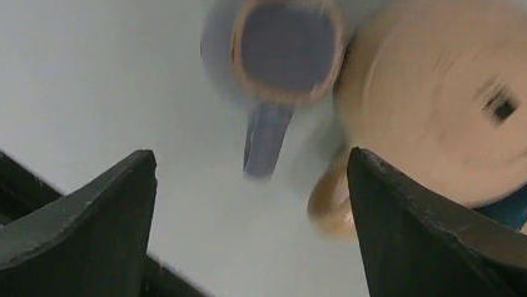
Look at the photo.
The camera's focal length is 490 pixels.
For a vector drawn from the tan mug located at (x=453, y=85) to the handle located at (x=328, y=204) in image coordinates, does its horizontal component point left or right? Answer: left
Suppose the image were accidentally flipped horizontally. Would the handle then show up to the left or right of the tan mug? Answer: right
